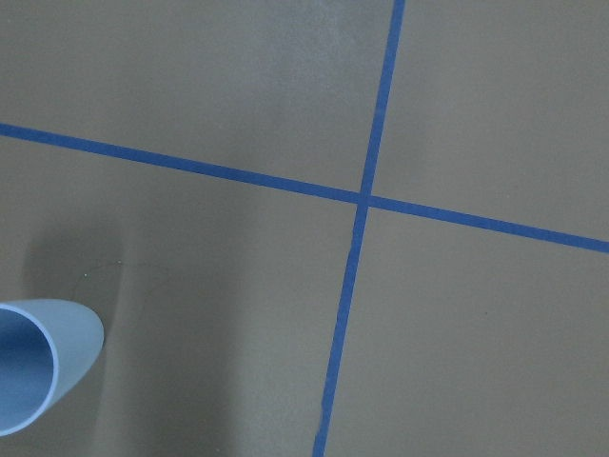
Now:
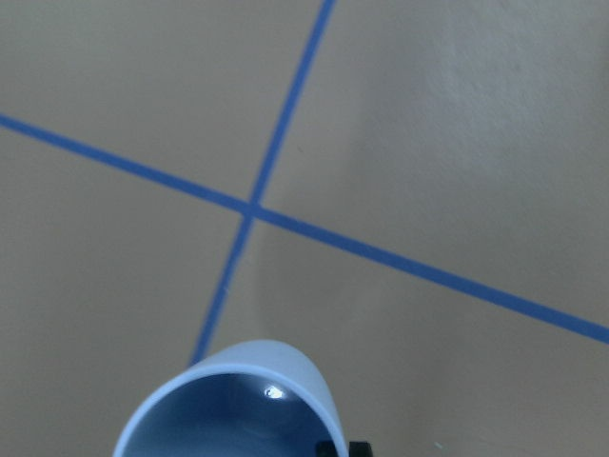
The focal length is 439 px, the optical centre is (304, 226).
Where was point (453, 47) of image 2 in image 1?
out of view
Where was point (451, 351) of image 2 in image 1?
[115, 198]
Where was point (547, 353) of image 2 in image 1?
[188, 196]
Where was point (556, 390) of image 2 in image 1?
[192, 224]
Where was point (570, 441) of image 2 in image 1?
[200, 261]
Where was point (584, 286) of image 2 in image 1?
[218, 143]
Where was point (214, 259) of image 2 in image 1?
out of view
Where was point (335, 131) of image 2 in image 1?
[27, 13]
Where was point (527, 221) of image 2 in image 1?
[180, 93]
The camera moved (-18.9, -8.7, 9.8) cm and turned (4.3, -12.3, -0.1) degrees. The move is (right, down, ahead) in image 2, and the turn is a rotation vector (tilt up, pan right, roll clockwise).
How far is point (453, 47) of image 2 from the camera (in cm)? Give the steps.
Same point in image 1: out of view, so can't triangulate
Depth ≈ 35.8 cm
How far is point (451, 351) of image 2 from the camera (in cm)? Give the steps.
Same point in image 1: (115, 198)
Lens distortion: small
With the camera's turn undone = (115, 198) rotated by (-4.3, 12.3, 0.1) degrees = (219, 232)
Shift in x = 219 − 451 = -232 px
Pixels from centre = 219 − 304 = -85 px
Depth = (focal length × move right − pixels from centre × move ahead) ÷ shift = (439 × (-18.9) − (-85) × 9.8) ÷ (-232) = (-8297.1 − (-833)) ÷ (-232) = -7464.1 ÷ (-232) = 32.2 cm
